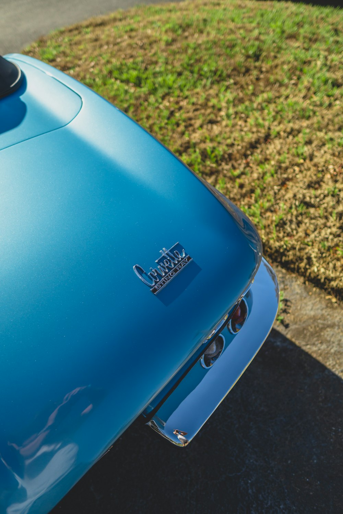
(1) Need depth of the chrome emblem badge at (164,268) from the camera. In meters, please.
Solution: 1.359 meters.
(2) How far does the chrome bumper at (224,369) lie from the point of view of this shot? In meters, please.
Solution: 1.510 meters.
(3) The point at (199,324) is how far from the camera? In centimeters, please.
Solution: 134.6 centimeters.
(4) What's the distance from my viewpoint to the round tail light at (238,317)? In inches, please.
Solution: 63.0 inches.
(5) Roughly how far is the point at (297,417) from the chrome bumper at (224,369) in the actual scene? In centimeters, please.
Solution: 45.0 centimeters.
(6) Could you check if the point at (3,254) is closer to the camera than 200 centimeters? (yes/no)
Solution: Yes.
